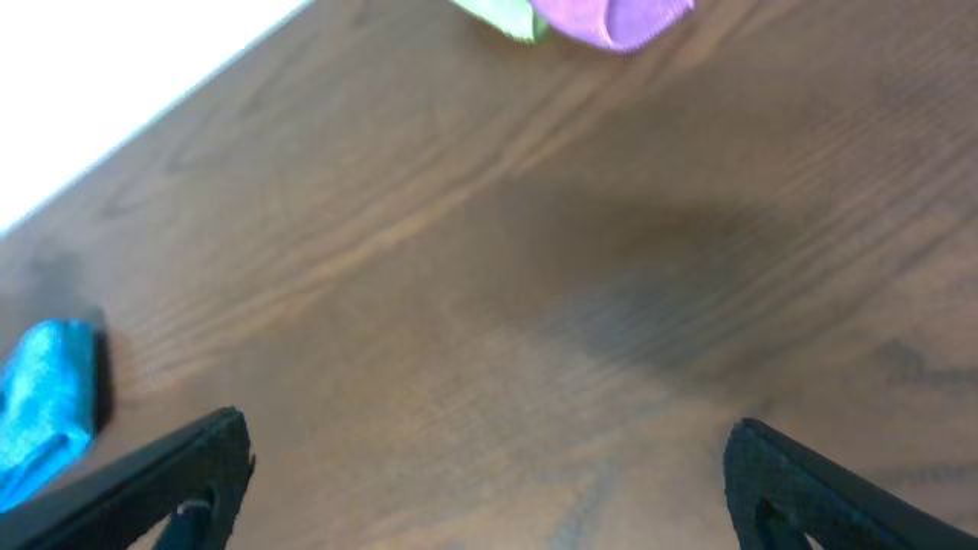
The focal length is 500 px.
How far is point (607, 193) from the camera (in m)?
0.283
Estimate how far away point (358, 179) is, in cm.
37.3
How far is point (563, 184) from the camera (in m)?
0.297
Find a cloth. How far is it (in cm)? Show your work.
Pixel: (49, 373)
Endpoints: (48, 321), (48, 482)
Size in the image = 482 - 321 = 161 px
Real size ~ 12.4 cm
Depth = focal length * real size / size in the image = 500 * 12.4 / 161 = 38.5 cm
